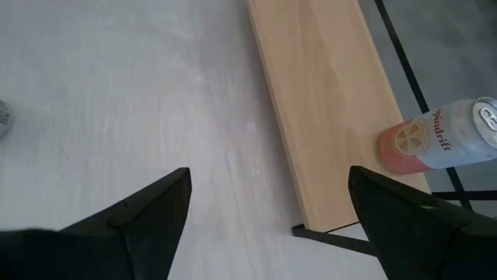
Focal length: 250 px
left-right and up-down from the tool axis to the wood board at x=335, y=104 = Right 0.112 m / down 0.022 m
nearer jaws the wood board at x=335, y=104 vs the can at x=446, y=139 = The can
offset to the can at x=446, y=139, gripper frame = Right 0.188 m / down 0.032 m / forward 0.136 m
